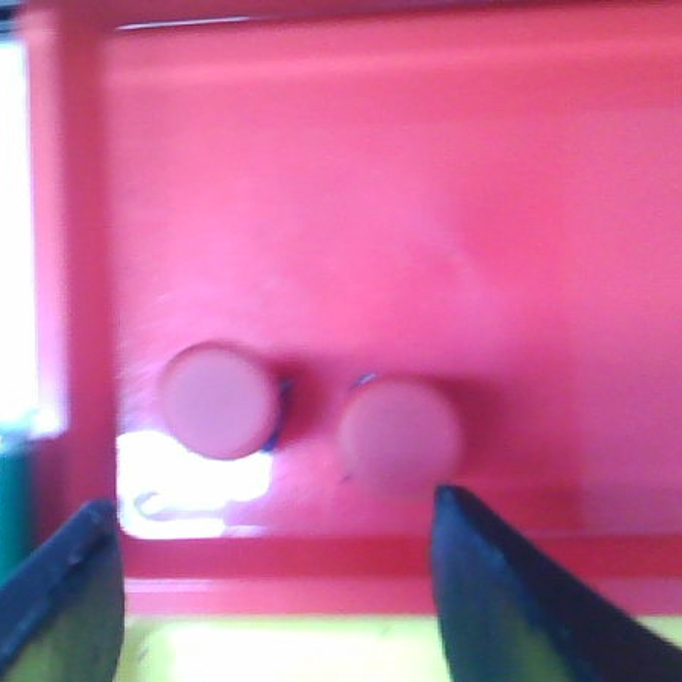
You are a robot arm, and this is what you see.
(1) In 3D, how far are the fingertips from the red button at (217, 391)?
A: 11 centimeters
B: 4 centimeters
C: 5 centimeters
D: 8 centimeters
Solution: A
